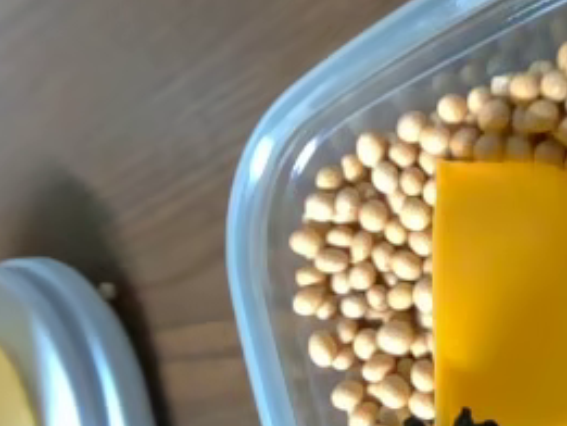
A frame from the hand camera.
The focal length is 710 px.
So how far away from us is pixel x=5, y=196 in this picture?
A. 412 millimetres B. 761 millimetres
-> A.
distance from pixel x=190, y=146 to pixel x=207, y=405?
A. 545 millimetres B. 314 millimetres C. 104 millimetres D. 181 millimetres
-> C.
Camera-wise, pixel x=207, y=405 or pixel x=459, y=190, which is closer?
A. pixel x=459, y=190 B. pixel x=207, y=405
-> A.
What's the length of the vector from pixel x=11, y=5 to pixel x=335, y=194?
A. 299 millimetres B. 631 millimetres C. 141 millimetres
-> A.
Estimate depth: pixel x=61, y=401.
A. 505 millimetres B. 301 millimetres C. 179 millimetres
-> B.
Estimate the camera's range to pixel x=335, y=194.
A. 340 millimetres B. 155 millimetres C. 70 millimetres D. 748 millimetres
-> B.
